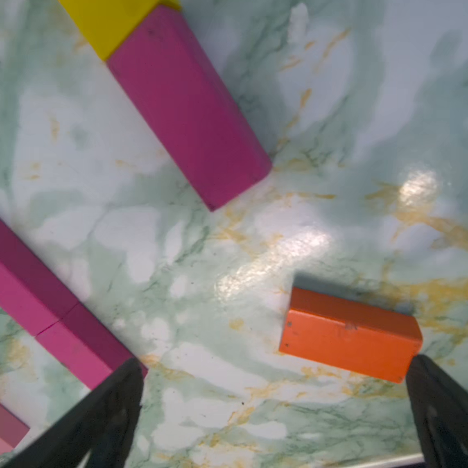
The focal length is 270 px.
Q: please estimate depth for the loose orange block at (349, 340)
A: Depth: 12.5 cm.
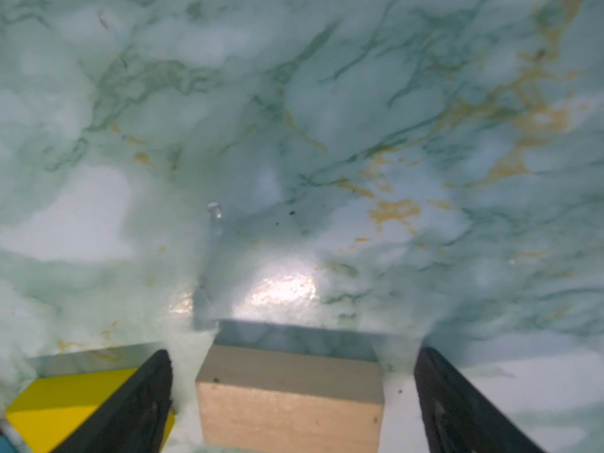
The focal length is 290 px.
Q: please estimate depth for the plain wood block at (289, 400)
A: Depth: 8.9 cm.
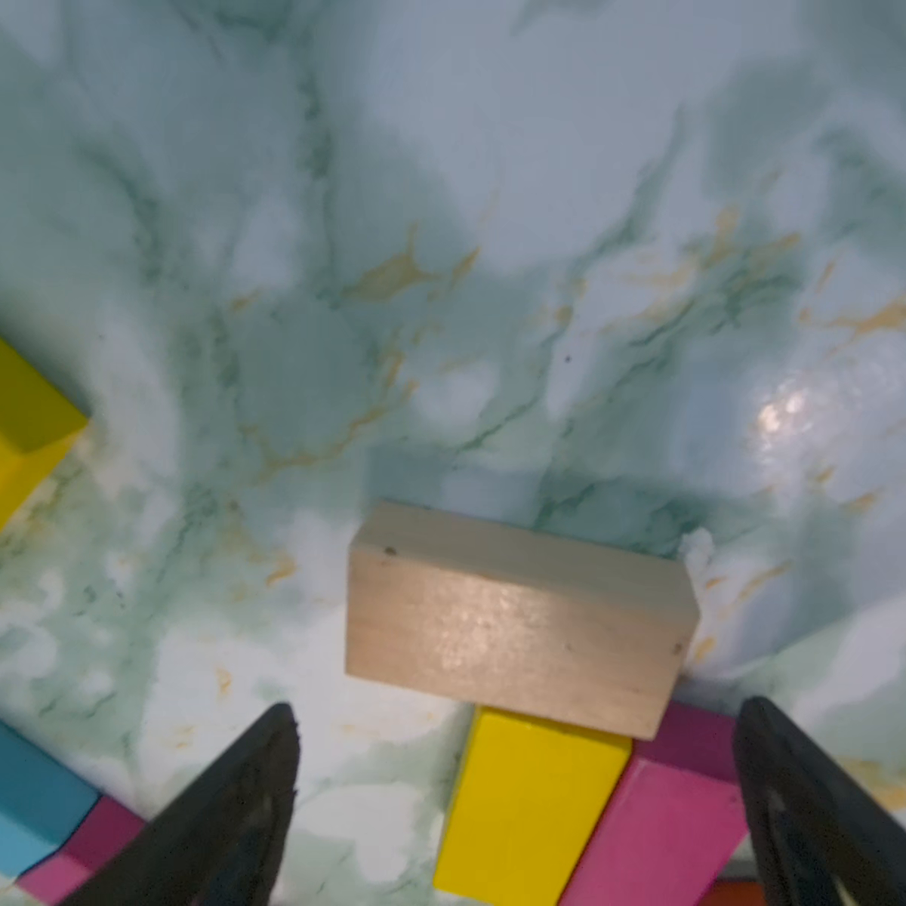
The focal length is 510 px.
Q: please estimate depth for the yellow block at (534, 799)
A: Depth: 10.5 cm.
